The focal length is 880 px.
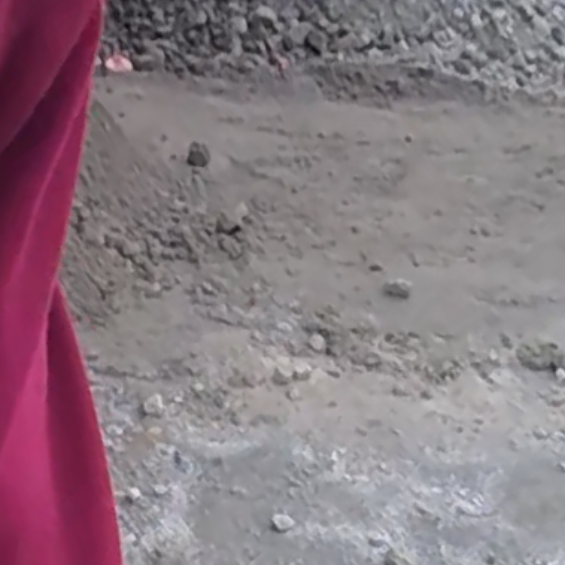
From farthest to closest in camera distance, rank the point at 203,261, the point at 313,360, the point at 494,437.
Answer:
the point at 203,261, the point at 313,360, the point at 494,437

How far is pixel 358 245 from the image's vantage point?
2499 millimetres

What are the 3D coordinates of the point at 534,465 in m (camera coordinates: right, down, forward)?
(0.436, 0.318, 1.523)

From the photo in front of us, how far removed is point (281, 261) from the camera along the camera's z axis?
7.752ft

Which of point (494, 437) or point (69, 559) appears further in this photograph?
point (494, 437)

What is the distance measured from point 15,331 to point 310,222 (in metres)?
2.42

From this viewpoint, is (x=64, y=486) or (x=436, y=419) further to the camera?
(x=436, y=419)

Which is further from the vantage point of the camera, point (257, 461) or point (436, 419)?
point (436, 419)

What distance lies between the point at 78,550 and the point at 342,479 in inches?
47.06

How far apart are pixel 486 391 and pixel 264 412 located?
480 mm

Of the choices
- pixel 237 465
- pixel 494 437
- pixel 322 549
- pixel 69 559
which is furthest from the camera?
pixel 494 437

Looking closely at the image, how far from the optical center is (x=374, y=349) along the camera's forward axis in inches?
74.91

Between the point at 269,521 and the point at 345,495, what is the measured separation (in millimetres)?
156

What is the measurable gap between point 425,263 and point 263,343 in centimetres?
73.7

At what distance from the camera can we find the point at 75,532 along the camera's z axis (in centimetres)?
28.3

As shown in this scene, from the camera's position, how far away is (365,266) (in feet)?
7.86

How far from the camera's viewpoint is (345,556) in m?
1.24

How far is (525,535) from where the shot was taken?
4.395 feet

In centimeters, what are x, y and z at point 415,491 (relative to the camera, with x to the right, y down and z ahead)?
(21.6, 33.9, 141.8)

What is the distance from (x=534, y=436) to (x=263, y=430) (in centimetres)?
49.9

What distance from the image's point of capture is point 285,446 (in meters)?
1.52

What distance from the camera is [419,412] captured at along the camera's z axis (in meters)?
1.68

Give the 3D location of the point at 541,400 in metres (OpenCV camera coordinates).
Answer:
(0.515, 0.235, 1.760)
